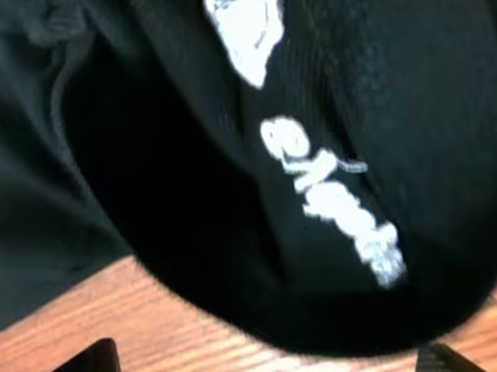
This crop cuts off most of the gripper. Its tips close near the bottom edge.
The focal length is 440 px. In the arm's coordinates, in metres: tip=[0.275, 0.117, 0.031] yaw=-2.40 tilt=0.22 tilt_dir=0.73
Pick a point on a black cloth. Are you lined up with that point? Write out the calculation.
Black cloth: at (427, 92)
Where the gripper would land: (310, 256)
Error right in the picture ≈ 0.026 m
Error up in the picture ≈ 0.054 m
Picture right, in the arm's axes = (cos(yaw), sin(yaw)) = (cos(-2.40), sin(-2.40)) = (-0.737, -0.675)
Picture up, in the arm's axes = (-sin(yaw), cos(yaw)) = (0.675, -0.737)
Move = error right × picture right + error up × picture up = 0.026 × (-0.737, -0.675) + 0.054 × (0.675, -0.737) = (0.017, -0.057) m
Goal = tip + move = (0.275, 0.117) + (0.017, -0.057) = (0.292, 0.060) m
Distance to move = √(0.017² + (-0.057)²) = 0.059 m
Lined up (within 0.02 m)? 0.059 ≥ 0.02, so no
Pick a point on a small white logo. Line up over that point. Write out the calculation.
Small white logo: at (331, 204)
Where the gripper would land: (310, 256)
Error right in the picture ≈ 0.007 m
Error up in the picture ≈ 0.026 m
Picture right, in the arm's axes = (cos(yaw), sin(yaw)) = (cos(-2.40), sin(-2.40)) = (-0.737, -0.675)
Picture up, in the arm's axes = (-sin(yaw), cos(yaw)) = (0.675, -0.737)
Move = error right × picture right + error up × picture up = 0.007 × (-0.737, -0.675) + 0.026 × (0.675, -0.737) = (0.012, -0.024) m
Goal = tip + move = (0.275, 0.117) + (0.012, -0.024) = (0.287, 0.093) m
Distance to move = √(0.012² + (-0.024)²) = 0.027 m
Lined up before the move (within 0.02 m)? 0.027 ≥ 0.02, so no
